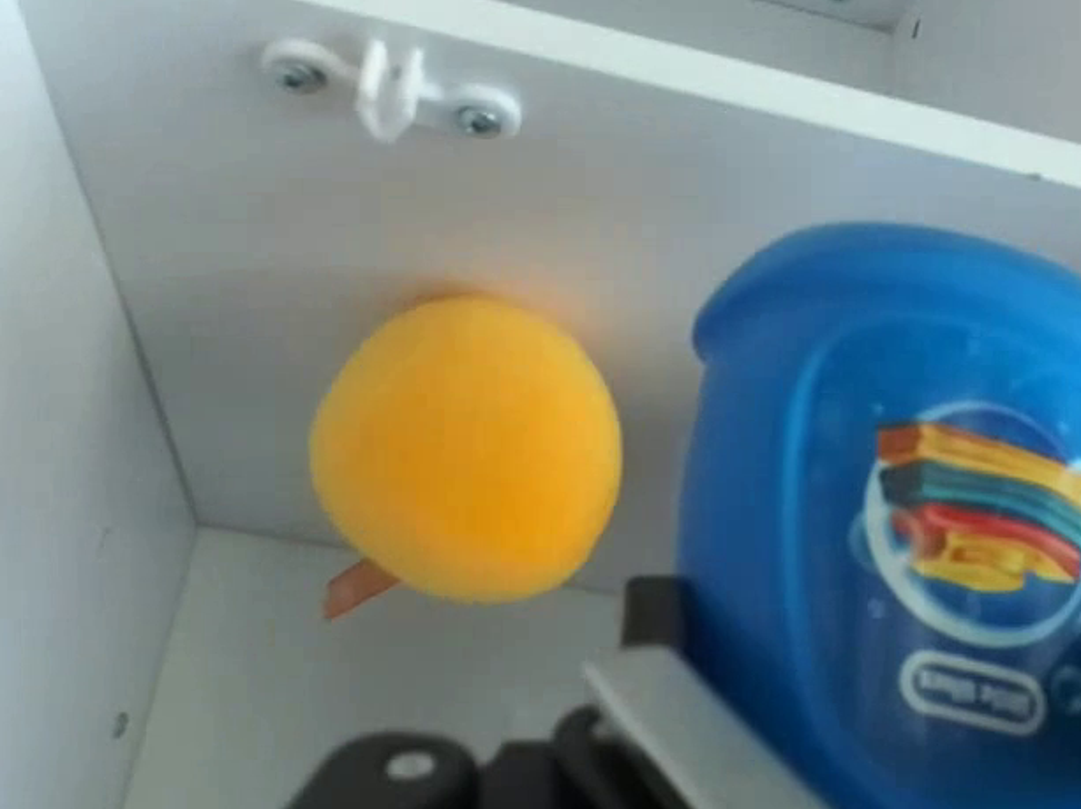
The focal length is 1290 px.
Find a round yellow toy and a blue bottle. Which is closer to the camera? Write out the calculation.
Round yellow toy: at (469, 445), depth ≈ 25.5 cm
Blue bottle: at (951, 533), depth ≈ 14.4 cm
Comparison: 14.4 < 25.5
Closer to the camera: blue bottle
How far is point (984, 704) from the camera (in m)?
0.139
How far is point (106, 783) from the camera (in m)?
0.376
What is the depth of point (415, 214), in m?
0.252
